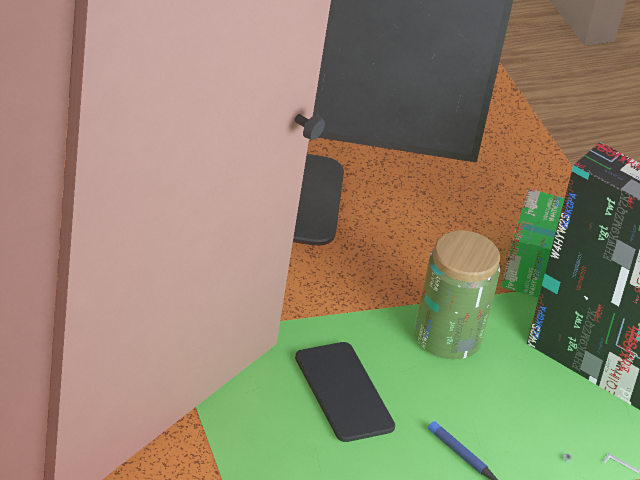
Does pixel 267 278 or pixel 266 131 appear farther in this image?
pixel 267 278

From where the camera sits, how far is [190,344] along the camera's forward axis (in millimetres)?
2419

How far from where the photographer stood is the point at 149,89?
6.810ft

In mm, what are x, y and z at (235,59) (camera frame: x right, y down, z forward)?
(-83, -178, 2180)

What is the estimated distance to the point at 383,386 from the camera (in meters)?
2.58

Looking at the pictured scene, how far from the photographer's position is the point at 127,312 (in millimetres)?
2263

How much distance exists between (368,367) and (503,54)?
70.63 inches

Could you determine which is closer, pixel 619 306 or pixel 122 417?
pixel 122 417

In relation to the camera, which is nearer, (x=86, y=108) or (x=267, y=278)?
(x=86, y=108)

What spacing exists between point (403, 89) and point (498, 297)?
28.2 centimetres

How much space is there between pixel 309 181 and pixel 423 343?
31.6cm

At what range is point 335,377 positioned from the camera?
2.57 m

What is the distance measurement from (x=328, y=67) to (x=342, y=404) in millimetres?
419

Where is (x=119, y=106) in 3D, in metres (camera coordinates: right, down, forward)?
(-0.186, -0.124, 2.047)

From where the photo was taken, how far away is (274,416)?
8.263 ft

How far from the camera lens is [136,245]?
7.242ft

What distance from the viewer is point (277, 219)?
243.8 cm
